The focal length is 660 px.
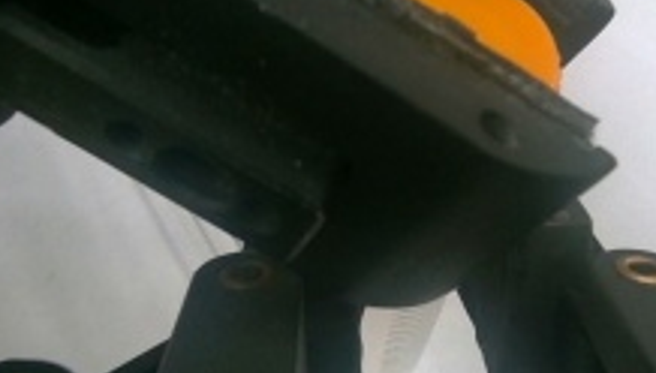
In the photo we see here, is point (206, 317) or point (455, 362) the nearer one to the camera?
point (206, 317)

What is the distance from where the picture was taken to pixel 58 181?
0.737ft

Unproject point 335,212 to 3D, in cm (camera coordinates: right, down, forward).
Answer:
(0.1, 0.3, 7.6)

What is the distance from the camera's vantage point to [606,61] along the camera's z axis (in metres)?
0.25

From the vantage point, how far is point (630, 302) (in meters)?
0.07

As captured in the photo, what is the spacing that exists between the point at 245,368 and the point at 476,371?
0.15 metres

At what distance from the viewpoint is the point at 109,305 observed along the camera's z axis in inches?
8.02

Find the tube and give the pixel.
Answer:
(398, 344)

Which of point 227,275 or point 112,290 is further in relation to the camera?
point 112,290

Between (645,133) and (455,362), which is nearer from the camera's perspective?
(455,362)

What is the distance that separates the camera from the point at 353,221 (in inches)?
2.99

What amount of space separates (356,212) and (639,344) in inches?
1.27

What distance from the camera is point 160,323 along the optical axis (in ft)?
0.66

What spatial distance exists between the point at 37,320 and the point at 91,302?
16mm

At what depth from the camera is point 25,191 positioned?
0.731ft

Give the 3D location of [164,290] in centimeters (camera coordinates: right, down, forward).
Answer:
(-5.0, 3.2, 20.6)

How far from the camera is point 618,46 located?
250mm
